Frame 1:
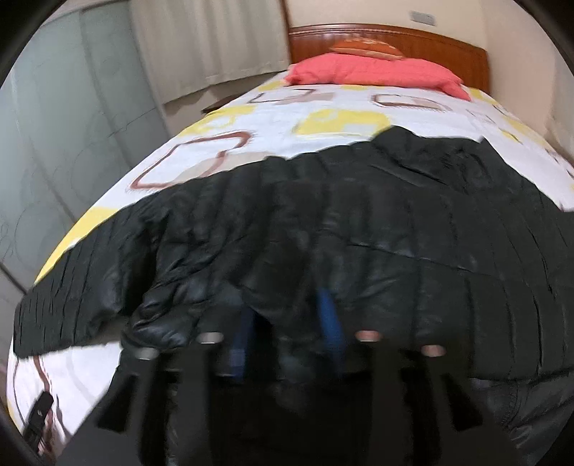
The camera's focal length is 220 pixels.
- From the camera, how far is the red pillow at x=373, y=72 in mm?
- ~689 mm
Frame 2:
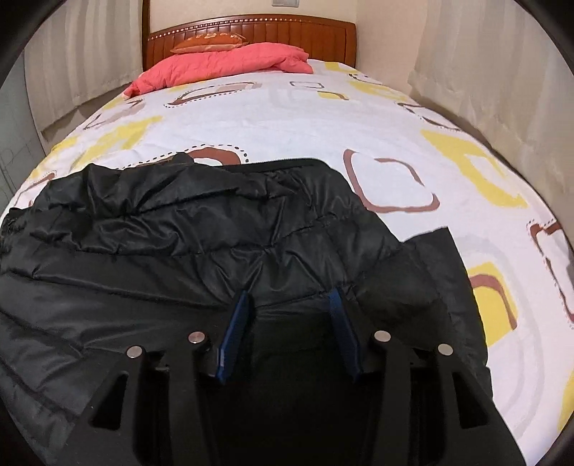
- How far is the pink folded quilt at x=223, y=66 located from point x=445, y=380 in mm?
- ~1031 mm
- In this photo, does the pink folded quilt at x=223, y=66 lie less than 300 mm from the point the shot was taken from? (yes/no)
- no
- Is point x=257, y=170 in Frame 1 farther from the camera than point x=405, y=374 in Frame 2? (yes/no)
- yes
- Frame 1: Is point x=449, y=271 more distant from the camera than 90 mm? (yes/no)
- yes
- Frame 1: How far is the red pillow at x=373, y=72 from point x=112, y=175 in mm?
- ~1911 mm
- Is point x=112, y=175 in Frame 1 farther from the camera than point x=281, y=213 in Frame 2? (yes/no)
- yes
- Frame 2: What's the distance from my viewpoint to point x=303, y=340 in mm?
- ~102 mm
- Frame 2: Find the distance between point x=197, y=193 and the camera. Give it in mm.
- ~126 mm
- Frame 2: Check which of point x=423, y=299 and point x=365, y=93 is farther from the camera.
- point x=365, y=93
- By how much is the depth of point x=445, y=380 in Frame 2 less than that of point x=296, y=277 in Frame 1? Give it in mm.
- 95 mm
